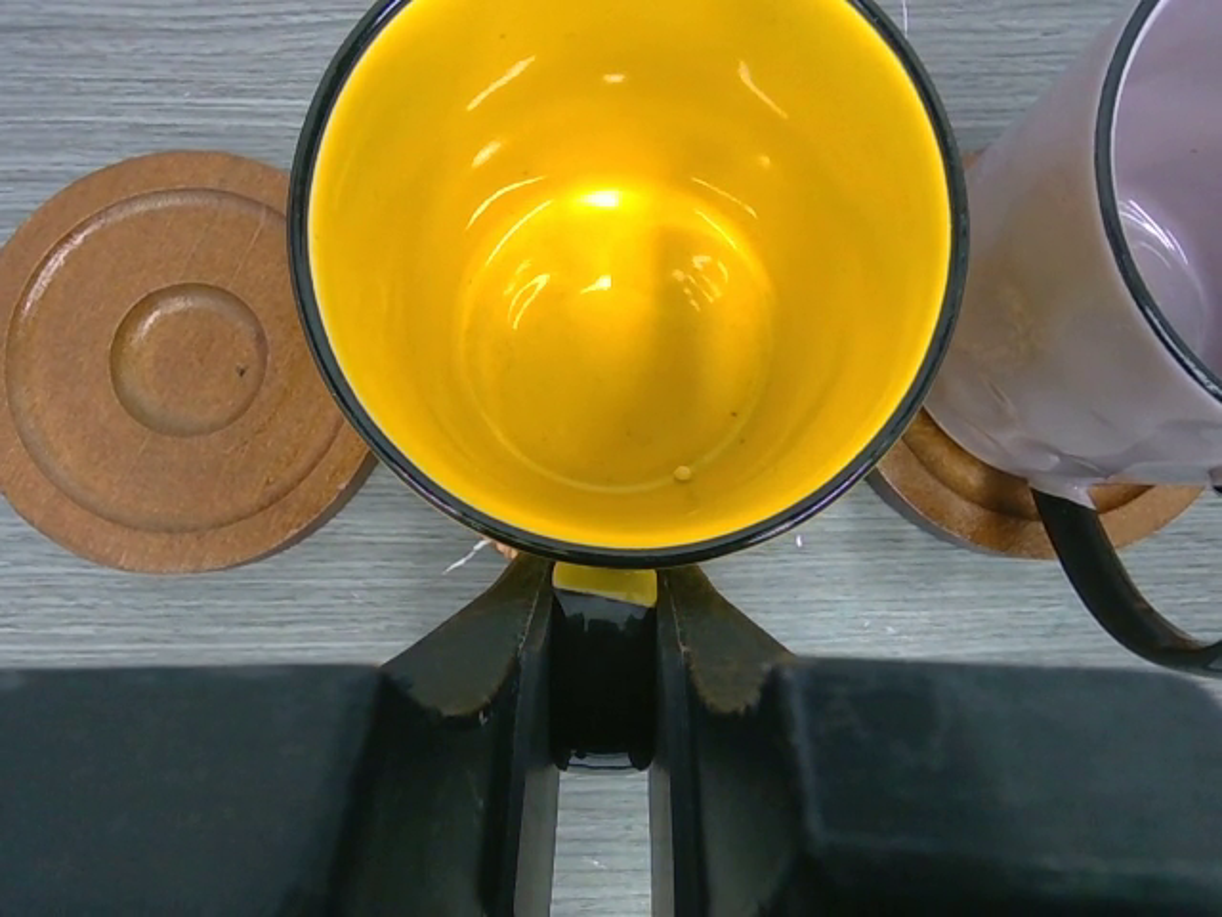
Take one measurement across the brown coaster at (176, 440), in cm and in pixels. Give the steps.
True size ≈ 10.7 cm
Opposite edges: (95, 175), (214, 568)
Size in the image = √((214 − 95)² + (568 − 175)²) = 411 px
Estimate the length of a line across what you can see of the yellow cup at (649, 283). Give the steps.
True size ≈ 8.6 cm
Opposite edges: (294, 283), (961, 283)
Size in the image = 961 − 294 = 667 px
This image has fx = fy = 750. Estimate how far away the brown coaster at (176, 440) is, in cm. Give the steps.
Depth = focal length × true size ÷ size in the image = 750 × 10.7 ÷ 411 = 19.5 cm
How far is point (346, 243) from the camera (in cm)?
10.4
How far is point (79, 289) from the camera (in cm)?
19.1
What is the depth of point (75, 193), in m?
0.192
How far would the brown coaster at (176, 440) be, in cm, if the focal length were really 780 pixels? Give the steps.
Depth = focal length × true size ÷ size in the image = 780 × 10.7 ÷ 411 = 20.3 cm
